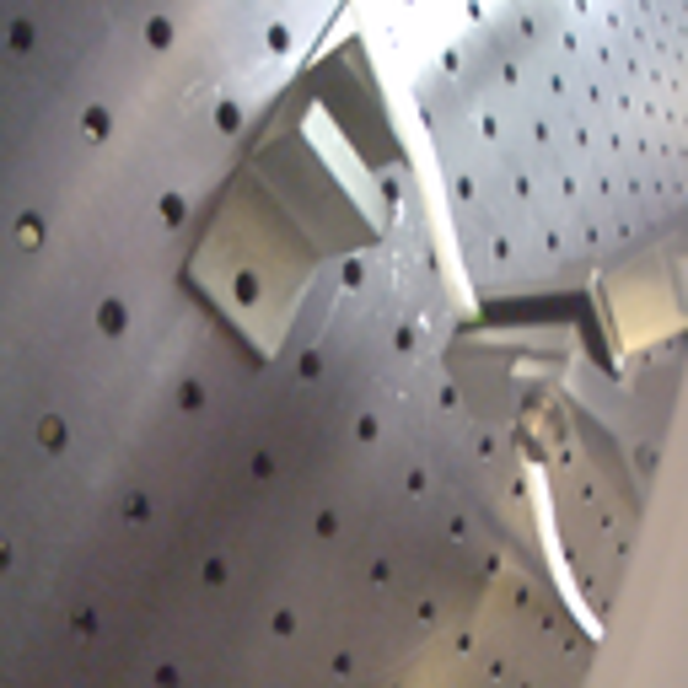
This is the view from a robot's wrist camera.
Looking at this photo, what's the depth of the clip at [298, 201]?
Around 0.138m.

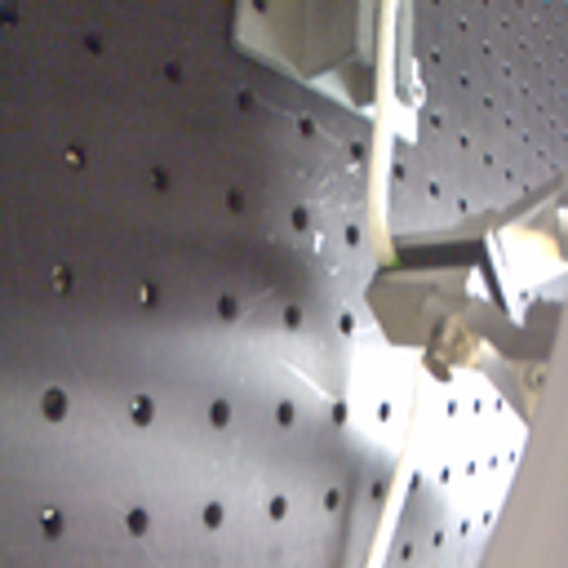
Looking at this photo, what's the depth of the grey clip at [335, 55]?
Around 0.136m.

